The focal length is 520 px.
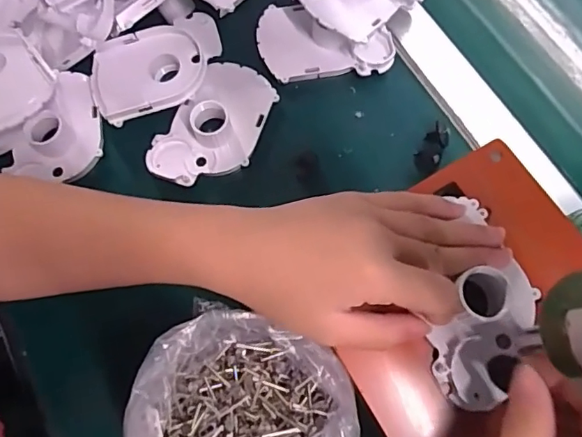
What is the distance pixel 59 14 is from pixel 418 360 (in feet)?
1.075

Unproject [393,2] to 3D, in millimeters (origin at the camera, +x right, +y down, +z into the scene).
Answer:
(79, -168, 389)

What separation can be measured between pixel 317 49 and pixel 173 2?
11.7 centimetres

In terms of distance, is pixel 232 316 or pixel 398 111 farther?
pixel 398 111

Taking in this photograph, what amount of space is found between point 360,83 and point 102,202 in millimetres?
212

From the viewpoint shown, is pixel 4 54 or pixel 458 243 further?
pixel 4 54

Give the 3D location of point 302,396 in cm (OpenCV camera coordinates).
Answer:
(0.6, 9.1, 28.2)

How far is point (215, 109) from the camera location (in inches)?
14.69

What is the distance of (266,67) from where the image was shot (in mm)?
394

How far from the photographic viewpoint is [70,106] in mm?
392

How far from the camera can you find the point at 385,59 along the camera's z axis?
15.38 inches

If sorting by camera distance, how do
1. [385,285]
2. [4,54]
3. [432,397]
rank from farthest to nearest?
[4,54] → [432,397] → [385,285]

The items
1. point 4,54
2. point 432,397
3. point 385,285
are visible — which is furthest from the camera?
point 4,54

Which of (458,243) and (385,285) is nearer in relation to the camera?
(385,285)

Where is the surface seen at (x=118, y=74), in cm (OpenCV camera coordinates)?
(-13.1, -11.1, 38.6)

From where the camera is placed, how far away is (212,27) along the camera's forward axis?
0.385 meters

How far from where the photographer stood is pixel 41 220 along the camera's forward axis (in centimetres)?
29.4

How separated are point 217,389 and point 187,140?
0.180m

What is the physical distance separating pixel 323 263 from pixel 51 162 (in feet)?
0.780

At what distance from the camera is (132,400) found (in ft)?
0.861

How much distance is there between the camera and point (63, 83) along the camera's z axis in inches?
15.45

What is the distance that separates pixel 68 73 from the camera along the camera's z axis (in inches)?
15.44

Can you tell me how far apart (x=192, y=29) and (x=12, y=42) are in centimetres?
13.1
